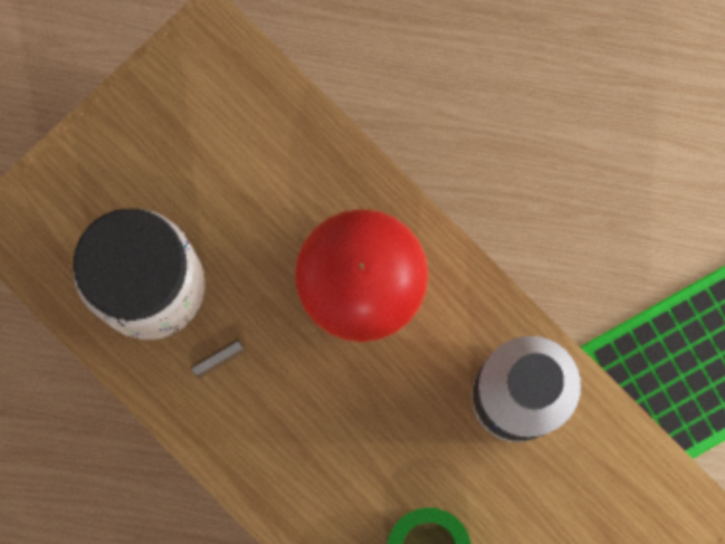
Input: What depth would a depth sensor at the camera report for the jar @ x=139, y=273, in centimeters?
Output: roughly 102.9 centimetres
Input: What depth would a depth sensor at the camera report for the surface at x=572, y=346, in centimeters?
Output: roughly 112.6 centimetres
Input: What depth would a depth sensor at the camera report for the surface at x=325, y=493, in centimeters?
Output: roughly 111.5 centimetres
Input: What depth would a depth sensor at the camera report for the surface at x=685, y=364, in centimeters?
Output: roughly 157.6 centimetres
Input: What depth would a depth sensor at the camera report for the surface at x=591, y=312, in centimeters?
Output: roughly 159.9 centimetres
Input: What depth would a depth sensor at the camera report for the surface at x=89, y=423, in centimeters?
Output: roughly 158.7 centimetres
